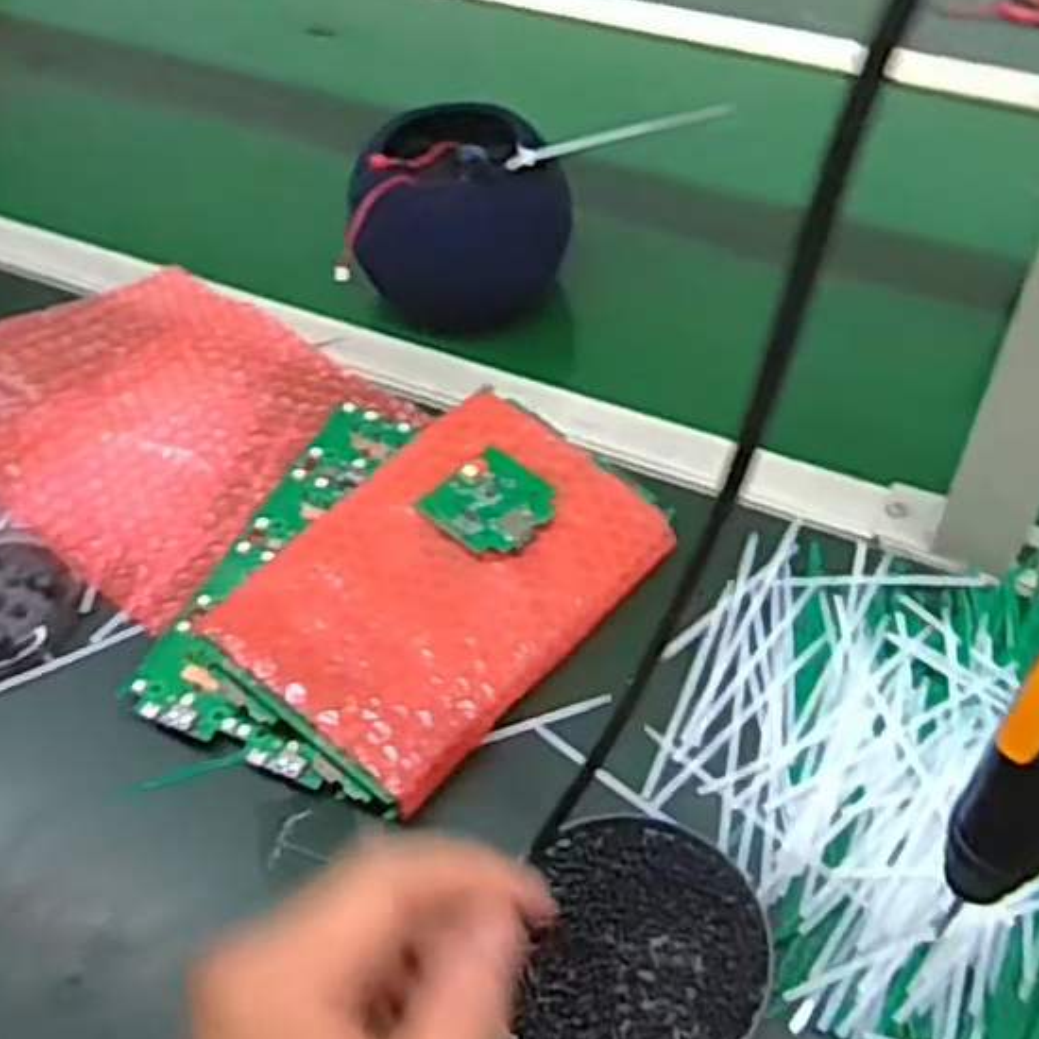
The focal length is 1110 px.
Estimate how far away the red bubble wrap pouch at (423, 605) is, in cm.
54.8
